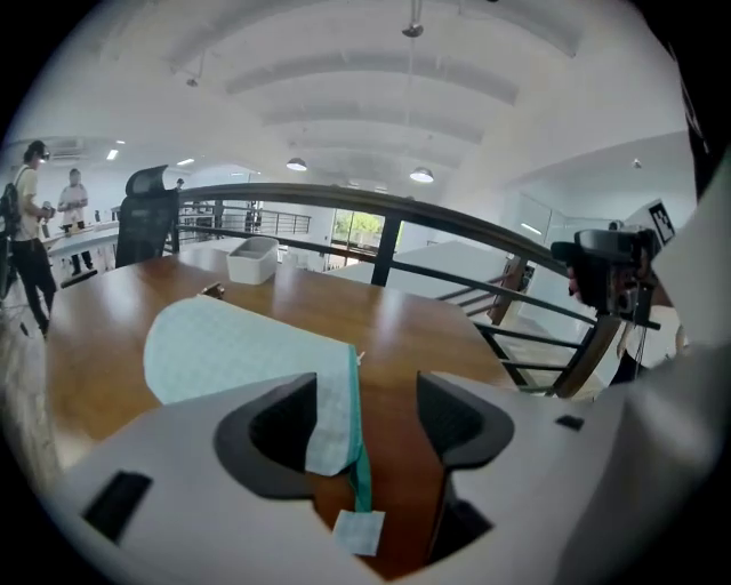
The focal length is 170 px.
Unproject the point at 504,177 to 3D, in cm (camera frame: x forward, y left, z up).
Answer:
(210.2, -233.5, 188.0)

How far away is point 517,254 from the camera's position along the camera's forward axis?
526 mm

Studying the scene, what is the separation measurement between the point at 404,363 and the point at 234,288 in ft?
1.214

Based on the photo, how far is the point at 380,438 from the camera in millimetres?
125

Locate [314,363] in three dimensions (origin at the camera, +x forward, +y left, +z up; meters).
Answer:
(0.153, 0.048, -0.072)

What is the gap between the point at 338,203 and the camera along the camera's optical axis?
22.56 inches

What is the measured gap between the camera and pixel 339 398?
134mm

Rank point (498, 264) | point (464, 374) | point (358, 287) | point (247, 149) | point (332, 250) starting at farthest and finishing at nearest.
point (247, 149) > point (498, 264) > point (332, 250) > point (358, 287) > point (464, 374)

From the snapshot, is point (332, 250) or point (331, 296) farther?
point (332, 250)

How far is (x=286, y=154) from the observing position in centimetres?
446.7

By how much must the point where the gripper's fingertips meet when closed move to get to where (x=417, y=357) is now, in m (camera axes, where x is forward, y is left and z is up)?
(0.132, -0.071, -0.049)

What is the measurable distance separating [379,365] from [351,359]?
0.054 meters

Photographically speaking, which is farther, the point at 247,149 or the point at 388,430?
the point at 247,149

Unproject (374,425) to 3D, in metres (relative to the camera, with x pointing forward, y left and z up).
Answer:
(0.136, -0.008, -0.128)

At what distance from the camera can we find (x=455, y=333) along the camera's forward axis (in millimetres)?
325

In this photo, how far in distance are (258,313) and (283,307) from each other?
47 millimetres

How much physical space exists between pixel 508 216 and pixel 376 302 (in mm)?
3296

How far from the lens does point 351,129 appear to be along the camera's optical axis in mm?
3403

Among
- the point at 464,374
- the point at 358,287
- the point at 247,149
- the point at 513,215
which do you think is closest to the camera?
the point at 464,374

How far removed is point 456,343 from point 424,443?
208 millimetres

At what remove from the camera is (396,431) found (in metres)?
0.133

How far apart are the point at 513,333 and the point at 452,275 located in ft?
1.477

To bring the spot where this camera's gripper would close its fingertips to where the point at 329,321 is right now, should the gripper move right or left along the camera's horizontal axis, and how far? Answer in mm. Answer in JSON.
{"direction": "left", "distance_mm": 69}

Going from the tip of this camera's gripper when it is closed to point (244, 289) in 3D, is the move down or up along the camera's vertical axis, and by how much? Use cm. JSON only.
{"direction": "up", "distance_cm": 5.3}

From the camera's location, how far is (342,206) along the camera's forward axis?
22.71 inches

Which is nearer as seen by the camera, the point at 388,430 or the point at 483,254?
the point at 388,430

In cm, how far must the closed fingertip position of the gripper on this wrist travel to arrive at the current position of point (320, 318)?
20.3
